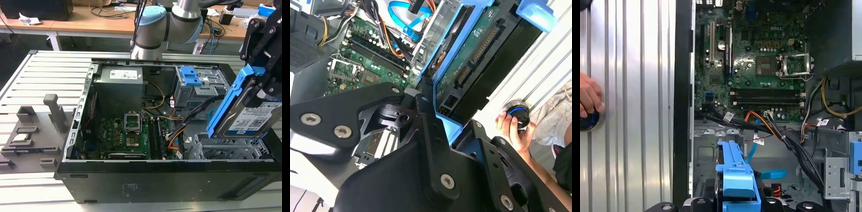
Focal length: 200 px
Tell which is farther away: the point at [826, 72] or the blue carrier at [736, 176].
A. the blue carrier at [736, 176]
B. the point at [826, 72]
B. the point at [826, 72]

Farther one, the slatted metal table at [635, 90] or the point at [848, 148]?
A. the point at [848, 148]
B. the slatted metal table at [635, 90]
B. the slatted metal table at [635, 90]

How far does the black knob at [580, 120] lie from the point of view of this shot?
A. 27.3 centimeters
B. 39.4 centimeters
B. 39.4 centimeters

Is the point at [621, 181] in excess of 18 centimeters from the lens?
A. Yes
B. No
A. Yes

